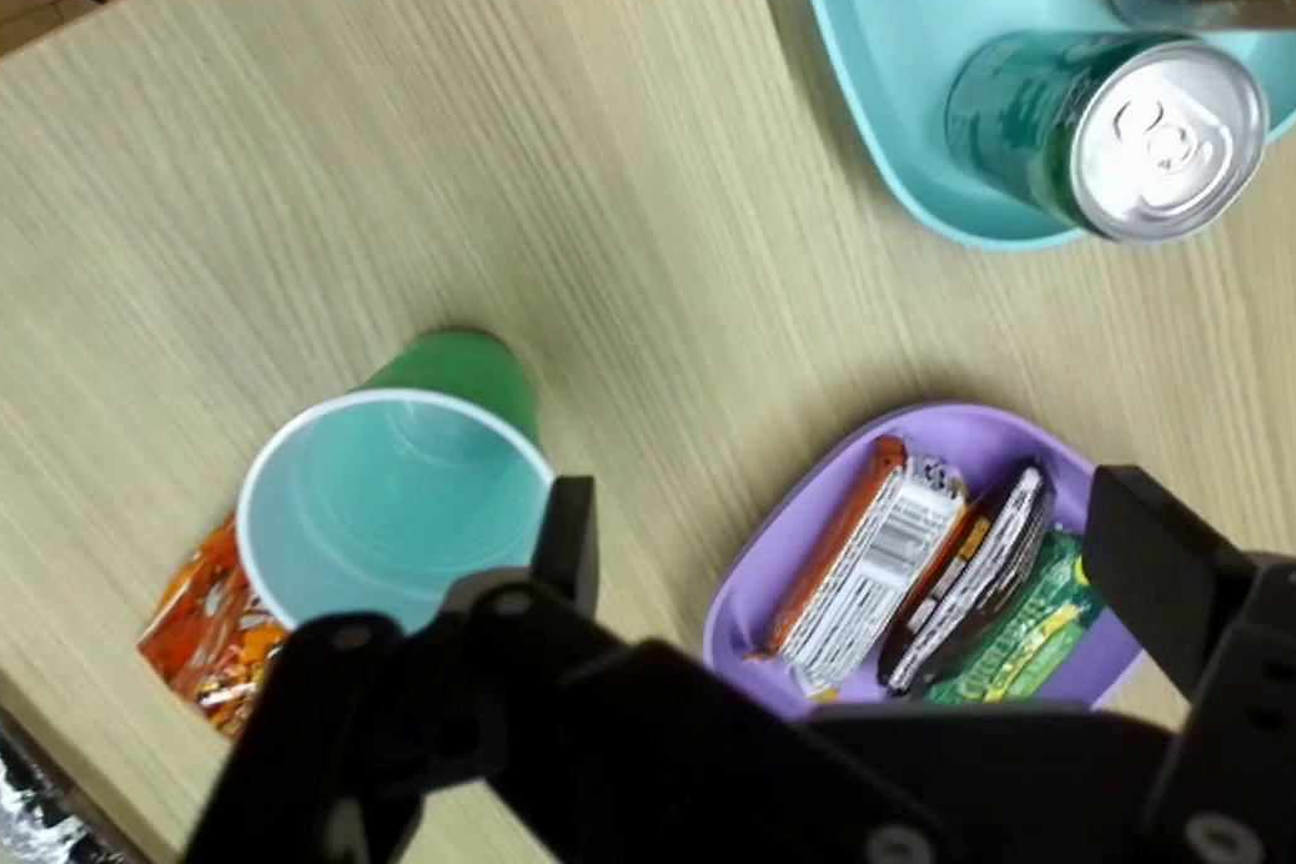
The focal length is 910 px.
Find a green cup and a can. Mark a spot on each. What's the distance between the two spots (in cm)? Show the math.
Green cup: pixel (398, 481), depth ≈ 34.9 cm
Can: pixel (1104, 122), depth ≈ 24.6 cm
Difference in the image plane ≈ 24.5 cm
Depth difference = 34.9 − 24.6 = 10.3 cm
Straight-line distance = √(difference in the image plane² + depth difference²) = √(24.5² + 10.3²) = 26.6 cm
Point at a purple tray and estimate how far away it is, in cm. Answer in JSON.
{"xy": [981, 437], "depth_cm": 39.2}
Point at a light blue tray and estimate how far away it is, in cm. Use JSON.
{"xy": [909, 16], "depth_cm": 33.0}
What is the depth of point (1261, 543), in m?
0.43
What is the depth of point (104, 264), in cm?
33.7
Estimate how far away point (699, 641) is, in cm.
42.1
